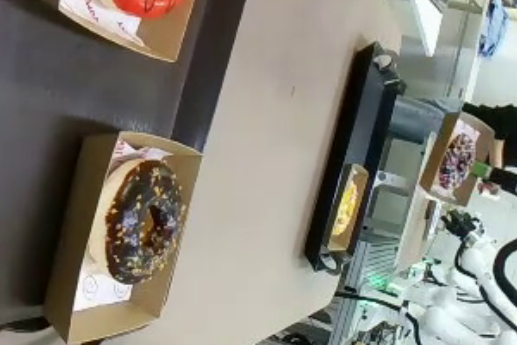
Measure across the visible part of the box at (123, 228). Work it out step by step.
Actual size ≈ 15.0 cm
Opposite edges: (97, 338), (146, 135)
Apparent size = √((146 − 97)² + (338 − 135)²) = 209 px
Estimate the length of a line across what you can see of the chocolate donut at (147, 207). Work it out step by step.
Actual size ≈ 9.2 cm
Opposite edges: (123, 282), (163, 163)
Apparent size = √((163 − 123)² + (282 − 163)²) = 126 px
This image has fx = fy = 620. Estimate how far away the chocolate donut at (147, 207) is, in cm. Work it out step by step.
Depth = focal length × actual size / apparent size = 620 × 9.2 / 126 = 45.3 cm
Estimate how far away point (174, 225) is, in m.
0.49
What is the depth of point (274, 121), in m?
0.72
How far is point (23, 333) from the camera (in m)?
0.39
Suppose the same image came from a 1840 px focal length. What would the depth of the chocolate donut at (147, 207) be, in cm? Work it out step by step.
Depth = focal length × actual size / apparent size = 1840 × 9.2 / 126 = 134.3 cm
